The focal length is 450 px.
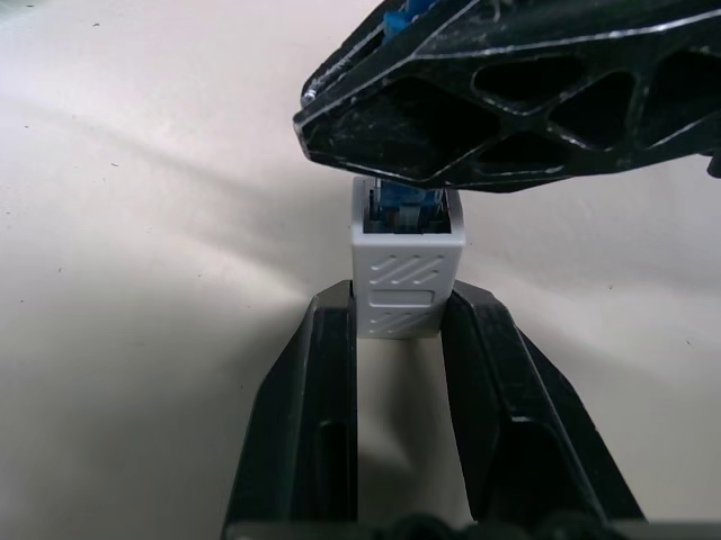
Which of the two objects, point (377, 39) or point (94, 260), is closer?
point (377, 39)

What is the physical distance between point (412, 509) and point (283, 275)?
6.0 centimetres

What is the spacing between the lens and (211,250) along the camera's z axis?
0.375ft

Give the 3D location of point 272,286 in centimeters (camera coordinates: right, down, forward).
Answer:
(-2.1, 0.4, 10.8)

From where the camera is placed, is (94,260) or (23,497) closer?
(23,497)

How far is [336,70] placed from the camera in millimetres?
69

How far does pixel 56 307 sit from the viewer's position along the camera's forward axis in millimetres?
101

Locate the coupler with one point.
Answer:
(407, 270)

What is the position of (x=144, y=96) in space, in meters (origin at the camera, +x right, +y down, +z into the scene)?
(-0.072, -0.059, 0.149)

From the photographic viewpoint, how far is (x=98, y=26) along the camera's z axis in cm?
17.0

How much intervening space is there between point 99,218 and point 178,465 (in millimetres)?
70

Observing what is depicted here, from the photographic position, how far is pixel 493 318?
7.6 centimetres

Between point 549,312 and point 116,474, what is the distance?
9.8 centimetres

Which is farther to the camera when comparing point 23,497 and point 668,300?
point 668,300

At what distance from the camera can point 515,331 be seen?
73 mm

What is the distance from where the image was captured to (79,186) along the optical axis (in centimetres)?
12.3

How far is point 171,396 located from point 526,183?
0.079 meters

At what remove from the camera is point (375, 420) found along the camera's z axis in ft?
0.293
